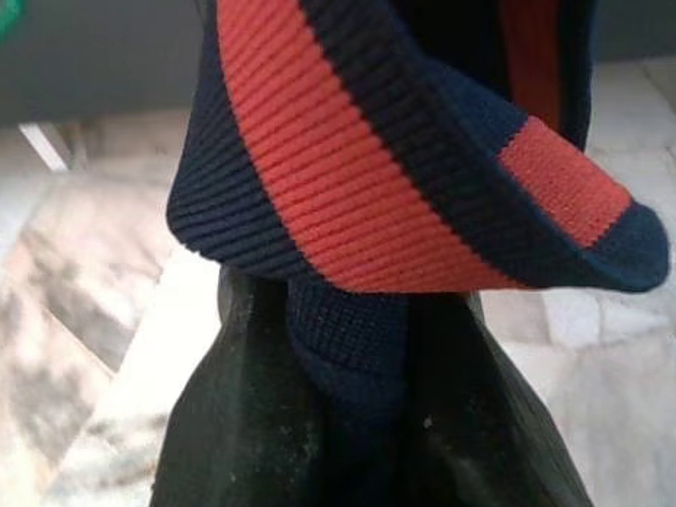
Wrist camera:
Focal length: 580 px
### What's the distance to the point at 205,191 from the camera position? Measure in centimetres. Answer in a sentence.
Seen from the camera, the point at 205,191 lies at a depth of 6.2 centimetres.

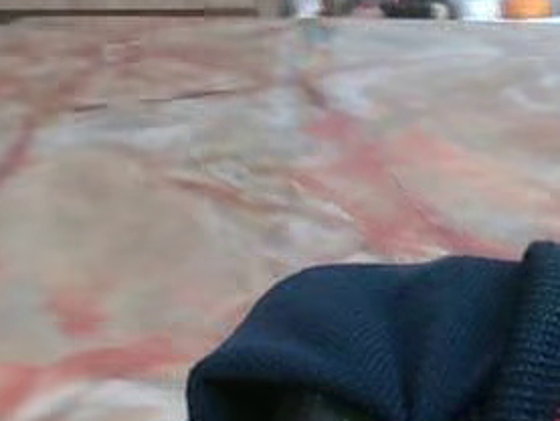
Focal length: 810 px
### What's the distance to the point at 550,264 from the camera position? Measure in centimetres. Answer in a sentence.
Seen from the camera, the point at 550,264 lies at a depth of 7.3 centimetres.

